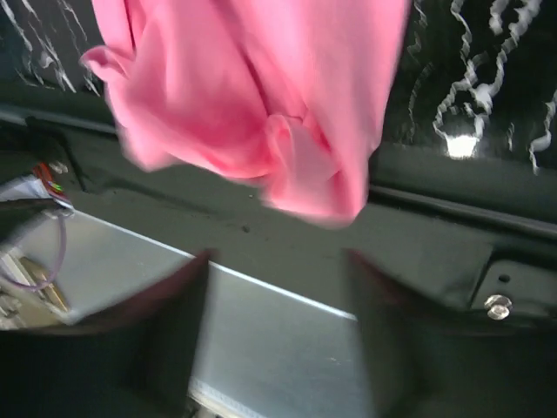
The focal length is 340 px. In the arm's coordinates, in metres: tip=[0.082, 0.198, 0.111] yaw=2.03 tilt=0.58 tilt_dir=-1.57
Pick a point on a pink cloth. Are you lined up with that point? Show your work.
Pink cloth: pixel (264, 93)
Where the gripper would land: (345, 177)
Offset right in the picture ≈ -0.060 m
Offset up in the picture ≈ 0.040 m
Picture right, in the arm's axes = (cos(yaw), sin(yaw)) = (cos(2.03), sin(2.03)) = (-0.443, 0.896)
Picture up, in the arm's axes = (-sin(yaw), cos(yaw)) = (-0.896, -0.443)
Move = offset right × picture right + offset up × picture up = -0.060 × (-0.443, 0.896) + 0.040 × (-0.896, -0.443) = (-0.009, -0.071) m
New position = tip + move = (0.082, 0.198) + (-0.009, -0.071) = (0.073, 0.127) m
Length of the move = √((-0.009)² + (-0.071)²) = 0.072 m
Lined up (within 0.02 m)? 0.072 ≥ 0.02, so no
